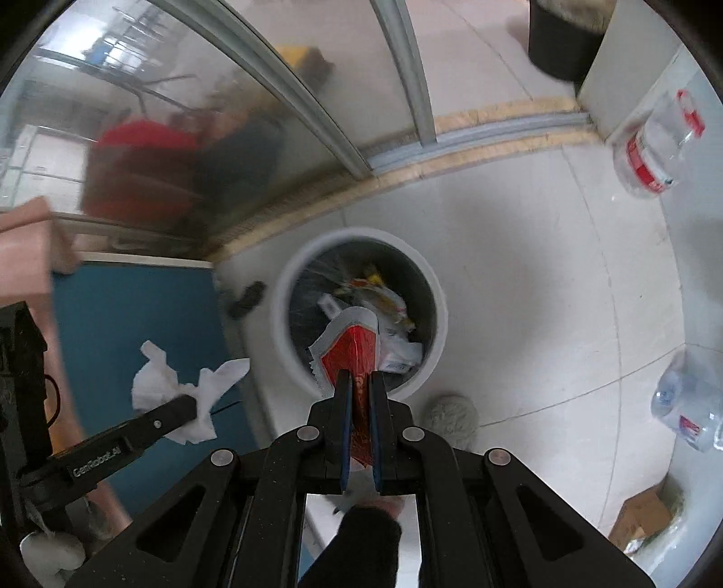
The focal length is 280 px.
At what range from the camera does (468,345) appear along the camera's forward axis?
57.4cm

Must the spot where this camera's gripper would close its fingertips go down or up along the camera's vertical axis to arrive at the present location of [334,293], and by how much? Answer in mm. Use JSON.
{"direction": "up", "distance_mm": 60}

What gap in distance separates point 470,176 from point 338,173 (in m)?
0.311

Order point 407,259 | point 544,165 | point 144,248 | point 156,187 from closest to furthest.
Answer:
point 407,259, point 156,187, point 544,165, point 144,248

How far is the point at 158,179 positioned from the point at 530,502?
0.617 m

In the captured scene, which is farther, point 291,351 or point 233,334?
point 233,334

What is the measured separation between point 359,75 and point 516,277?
503 mm

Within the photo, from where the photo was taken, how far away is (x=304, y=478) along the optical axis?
0.209ft

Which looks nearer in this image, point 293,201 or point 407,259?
point 407,259

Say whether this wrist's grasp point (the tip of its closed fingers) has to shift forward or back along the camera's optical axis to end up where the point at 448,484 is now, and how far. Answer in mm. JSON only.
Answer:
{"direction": "back", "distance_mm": 74}

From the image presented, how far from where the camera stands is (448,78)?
53.7 cm

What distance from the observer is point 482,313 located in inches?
22.15

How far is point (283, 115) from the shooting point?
35.6 cm

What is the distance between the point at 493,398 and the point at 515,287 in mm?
255

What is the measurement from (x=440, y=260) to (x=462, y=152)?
0.273 m

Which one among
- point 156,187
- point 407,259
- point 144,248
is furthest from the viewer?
point 144,248

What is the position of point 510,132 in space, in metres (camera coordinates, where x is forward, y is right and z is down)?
(0.504, 0.367, -0.426)

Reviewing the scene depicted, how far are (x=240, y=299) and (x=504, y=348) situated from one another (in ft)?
2.260

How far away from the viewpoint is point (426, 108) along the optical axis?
426mm

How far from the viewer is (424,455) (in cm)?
6.8

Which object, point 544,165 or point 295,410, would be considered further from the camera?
point 295,410

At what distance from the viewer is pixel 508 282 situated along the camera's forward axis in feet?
1.777

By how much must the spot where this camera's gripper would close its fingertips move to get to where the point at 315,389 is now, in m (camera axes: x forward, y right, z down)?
(0.268, -0.068, 0.085)

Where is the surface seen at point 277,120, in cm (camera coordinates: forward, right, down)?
(36.5, -13.4, -30.6)

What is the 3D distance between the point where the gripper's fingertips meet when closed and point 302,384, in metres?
0.294

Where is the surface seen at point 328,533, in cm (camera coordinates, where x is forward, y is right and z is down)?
(69.1, -10.5, 74.4)

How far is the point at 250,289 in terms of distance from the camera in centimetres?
72.1
